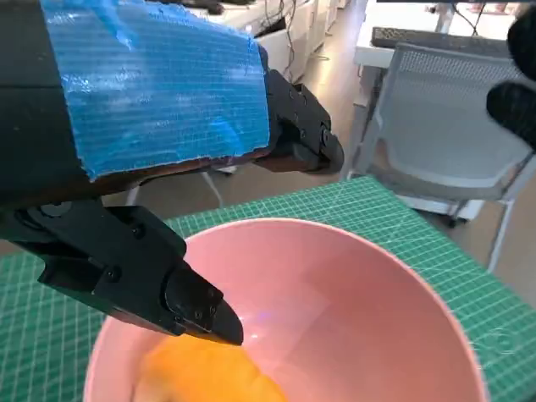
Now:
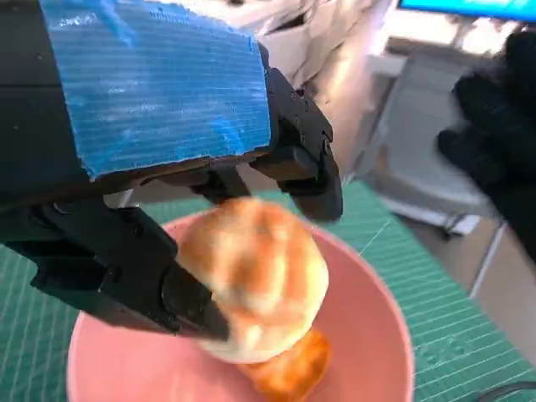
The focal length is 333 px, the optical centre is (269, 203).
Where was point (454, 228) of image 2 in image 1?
[458, 215]
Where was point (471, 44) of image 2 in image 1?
[456, 28]
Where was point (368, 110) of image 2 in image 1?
[358, 106]
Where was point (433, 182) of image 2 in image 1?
[436, 170]
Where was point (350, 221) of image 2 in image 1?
[367, 217]
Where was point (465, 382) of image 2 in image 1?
[526, 379]
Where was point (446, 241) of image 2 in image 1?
[453, 227]
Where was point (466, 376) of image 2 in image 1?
[526, 372]
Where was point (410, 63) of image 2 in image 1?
[399, 54]
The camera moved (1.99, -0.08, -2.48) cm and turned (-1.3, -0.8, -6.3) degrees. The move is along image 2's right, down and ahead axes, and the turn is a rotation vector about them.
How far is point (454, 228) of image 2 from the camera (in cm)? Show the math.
Same point in image 1: (458, 215)
Lens distortion: small
Corrected for the turn = (458, 215) rotated by (1.3, 0.8, 6.3) degrees = (462, 229)
Shift in x = 462 − 454 = 8 px, too small to triangulate
Estimated depth ≈ 121.0 cm
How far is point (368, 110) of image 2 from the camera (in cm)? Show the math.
Same point in image 1: (358, 106)
Lens distortion: small
Corrected for the turn = (358, 106) rotated by (1.3, 0.8, 6.3) degrees = (374, 108)
Shift in x = 374 − 368 = 6 px, too small to triangulate
Estimated depth ≈ 109.3 cm
